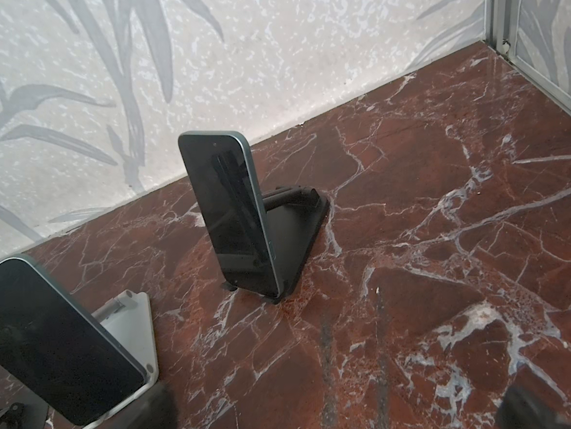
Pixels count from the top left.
[request] Are the gripper fingertips closer than 6 inches to the white stand at (124,315)? Write 1 for yes and 0 for no.
[reply] 0
[request] What left-right shift would put the TCP in line with the black phone stand at (295,206) in inches?
[reply] 1.6 inches to the left
[request] Question for the scene: gripper goes 5 inches ahead in its facing direction — is the black phone stand at (295,206) still beyond it? Write 1 for yes and 0 for no.
[reply] 1
